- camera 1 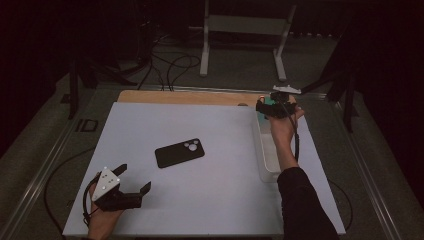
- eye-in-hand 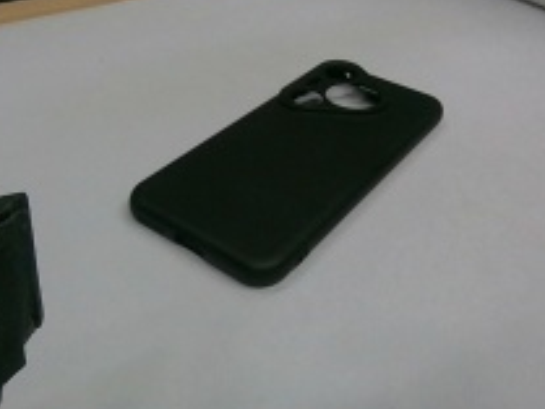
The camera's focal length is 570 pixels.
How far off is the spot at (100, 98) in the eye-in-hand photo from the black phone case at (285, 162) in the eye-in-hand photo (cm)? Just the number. 12.4
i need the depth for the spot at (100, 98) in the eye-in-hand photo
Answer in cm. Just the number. 31.4
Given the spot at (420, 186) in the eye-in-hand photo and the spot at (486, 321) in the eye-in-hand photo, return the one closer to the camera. spot at (486, 321) in the eye-in-hand photo
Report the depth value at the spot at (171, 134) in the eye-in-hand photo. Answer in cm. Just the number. 28.8
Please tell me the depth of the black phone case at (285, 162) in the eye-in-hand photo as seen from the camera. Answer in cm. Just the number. 25.7
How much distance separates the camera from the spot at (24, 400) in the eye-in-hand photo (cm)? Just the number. 17.3
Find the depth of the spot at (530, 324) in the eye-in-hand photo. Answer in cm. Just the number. 20.3
